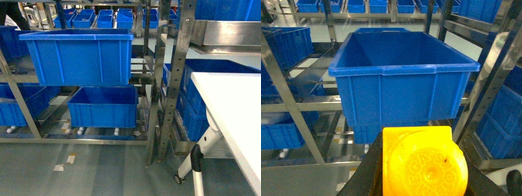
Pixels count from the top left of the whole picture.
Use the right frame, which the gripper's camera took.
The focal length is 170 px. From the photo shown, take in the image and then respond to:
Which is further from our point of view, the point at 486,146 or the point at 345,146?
the point at 345,146

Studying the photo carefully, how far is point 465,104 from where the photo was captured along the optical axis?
2.118 ft

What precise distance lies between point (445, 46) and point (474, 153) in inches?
23.17

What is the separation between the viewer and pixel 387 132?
0.253 ft

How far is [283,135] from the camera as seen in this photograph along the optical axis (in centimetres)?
86.4

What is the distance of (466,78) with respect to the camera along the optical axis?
1.376ft

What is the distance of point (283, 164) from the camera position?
2.758 feet

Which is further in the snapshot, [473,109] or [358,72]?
[473,109]

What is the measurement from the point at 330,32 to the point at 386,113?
3.083ft

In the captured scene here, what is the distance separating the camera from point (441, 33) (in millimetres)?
1141

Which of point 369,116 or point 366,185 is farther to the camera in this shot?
point 369,116

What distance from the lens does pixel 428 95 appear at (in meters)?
0.428

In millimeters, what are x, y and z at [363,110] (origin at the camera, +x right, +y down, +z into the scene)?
(-81, 22, 427)

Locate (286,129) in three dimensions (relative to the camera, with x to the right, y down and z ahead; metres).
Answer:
(-0.553, 0.141, 0.844)

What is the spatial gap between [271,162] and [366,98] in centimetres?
79.2

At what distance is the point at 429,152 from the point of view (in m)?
0.061

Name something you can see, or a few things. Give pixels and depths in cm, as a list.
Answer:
- yellow block (424, 164): 6.2 cm

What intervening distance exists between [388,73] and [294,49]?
0.814 m
